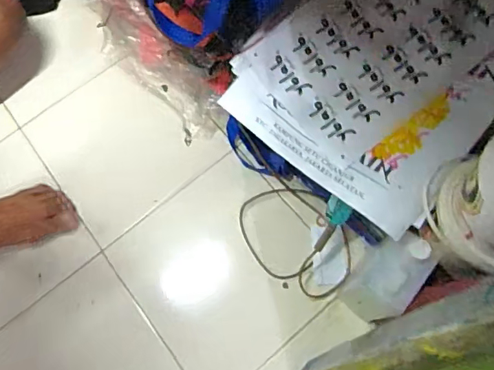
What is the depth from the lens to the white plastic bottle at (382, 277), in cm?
65.2
